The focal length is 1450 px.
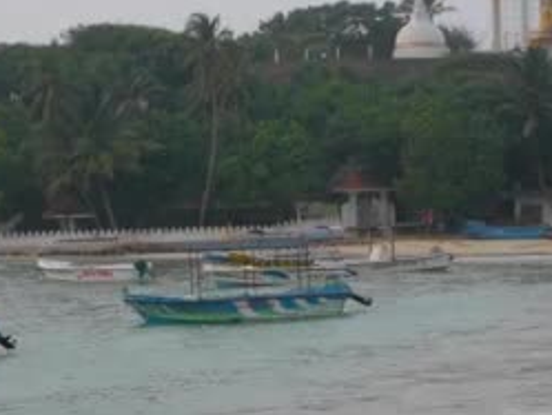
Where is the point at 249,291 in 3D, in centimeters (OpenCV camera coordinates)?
(-65, 208, 3578)

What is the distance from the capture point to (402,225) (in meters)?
74.9

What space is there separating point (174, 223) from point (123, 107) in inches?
308

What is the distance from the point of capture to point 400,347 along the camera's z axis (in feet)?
89.2

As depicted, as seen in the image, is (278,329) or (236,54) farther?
(236,54)

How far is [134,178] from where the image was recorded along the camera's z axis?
76149mm

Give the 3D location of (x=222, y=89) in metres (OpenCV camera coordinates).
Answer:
(-2.72, -6.01, 74.38)

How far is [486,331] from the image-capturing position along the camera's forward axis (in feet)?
95.9

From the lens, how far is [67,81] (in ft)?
249

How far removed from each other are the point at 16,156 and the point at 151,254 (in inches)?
420

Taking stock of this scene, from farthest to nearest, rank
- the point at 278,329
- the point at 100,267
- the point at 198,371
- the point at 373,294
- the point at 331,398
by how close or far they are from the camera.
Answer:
the point at 100,267, the point at 373,294, the point at 278,329, the point at 198,371, the point at 331,398

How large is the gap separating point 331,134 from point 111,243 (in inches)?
519

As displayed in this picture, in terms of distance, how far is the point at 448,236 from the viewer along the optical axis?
71.3 metres

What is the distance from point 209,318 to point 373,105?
44186 millimetres

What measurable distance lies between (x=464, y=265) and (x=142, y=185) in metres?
25.3

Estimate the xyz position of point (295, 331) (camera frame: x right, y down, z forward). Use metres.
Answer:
(0.45, 2.78, 32.51)

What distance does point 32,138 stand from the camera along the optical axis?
74.8 metres

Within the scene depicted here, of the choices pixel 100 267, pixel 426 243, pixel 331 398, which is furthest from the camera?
pixel 426 243

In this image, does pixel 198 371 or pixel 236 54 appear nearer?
pixel 198 371

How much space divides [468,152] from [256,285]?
31.6 metres

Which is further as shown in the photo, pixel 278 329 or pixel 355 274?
pixel 355 274

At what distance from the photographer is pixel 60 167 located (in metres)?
73.2

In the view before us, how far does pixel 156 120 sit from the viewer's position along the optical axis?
2996 inches
